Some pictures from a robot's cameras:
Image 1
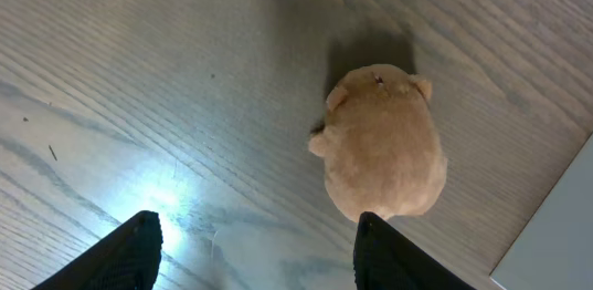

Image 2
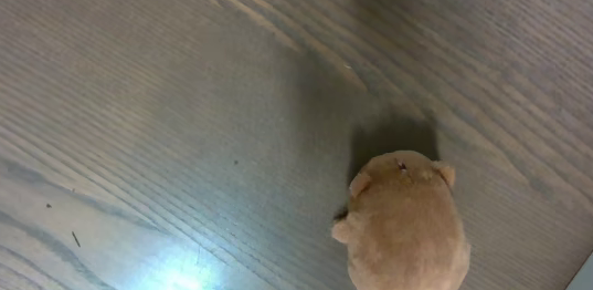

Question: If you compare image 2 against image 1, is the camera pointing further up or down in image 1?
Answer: down

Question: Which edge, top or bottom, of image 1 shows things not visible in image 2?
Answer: bottom

